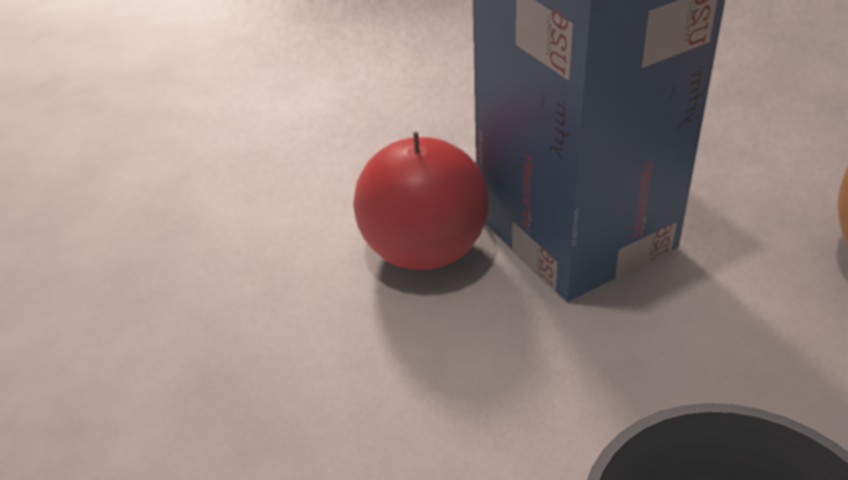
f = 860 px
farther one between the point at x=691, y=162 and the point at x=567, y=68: the point at x=691, y=162
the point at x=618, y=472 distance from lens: 0.236 m
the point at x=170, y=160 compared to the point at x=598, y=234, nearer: the point at x=598, y=234
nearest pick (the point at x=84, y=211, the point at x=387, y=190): the point at x=387, y=190
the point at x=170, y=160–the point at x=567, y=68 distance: 0.263 m
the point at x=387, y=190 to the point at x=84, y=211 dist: 0.186 m
